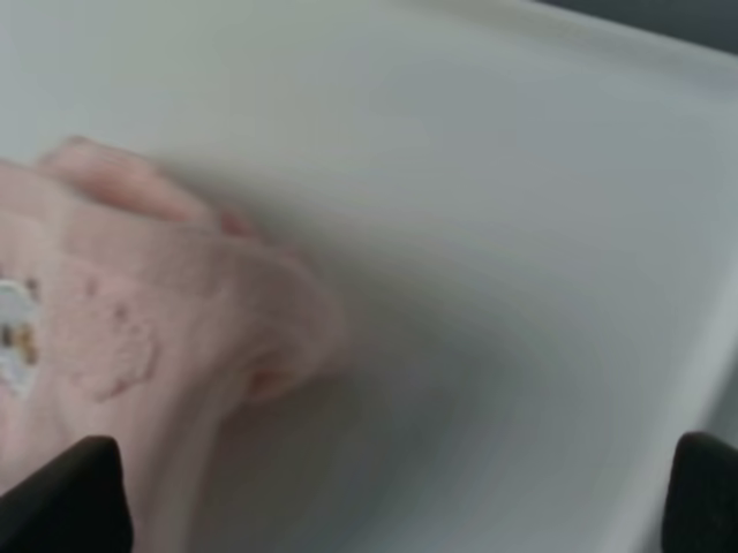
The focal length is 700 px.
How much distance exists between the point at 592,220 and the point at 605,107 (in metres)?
0.038

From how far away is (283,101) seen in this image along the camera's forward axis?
0.854 feet

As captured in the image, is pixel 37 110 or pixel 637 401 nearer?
pixel 637 401

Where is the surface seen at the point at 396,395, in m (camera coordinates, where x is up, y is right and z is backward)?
(-0.040, 0.008, -0.237)

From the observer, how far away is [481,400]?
0.231 m

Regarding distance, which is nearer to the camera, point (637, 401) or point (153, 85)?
point (637, 401)

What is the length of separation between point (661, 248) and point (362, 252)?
0.320ft

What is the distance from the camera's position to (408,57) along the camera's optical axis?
252mm

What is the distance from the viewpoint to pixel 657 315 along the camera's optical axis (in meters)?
0.224

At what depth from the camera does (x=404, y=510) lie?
0.232 metres

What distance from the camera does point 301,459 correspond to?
0.789 feet

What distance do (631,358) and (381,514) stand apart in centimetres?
9.5

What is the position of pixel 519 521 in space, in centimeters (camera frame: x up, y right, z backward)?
(-7.7, 4.7, -22.4)

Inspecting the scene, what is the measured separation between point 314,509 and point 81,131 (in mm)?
168

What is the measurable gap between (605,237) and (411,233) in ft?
0.210

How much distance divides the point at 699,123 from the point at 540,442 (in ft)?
0.376

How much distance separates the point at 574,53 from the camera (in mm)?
238

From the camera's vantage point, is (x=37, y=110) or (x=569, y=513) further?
(x=37, y=110)

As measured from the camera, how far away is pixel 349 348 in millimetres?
242

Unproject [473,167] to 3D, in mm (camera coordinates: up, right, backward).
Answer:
(38, 35, -242)

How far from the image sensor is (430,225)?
0.242m
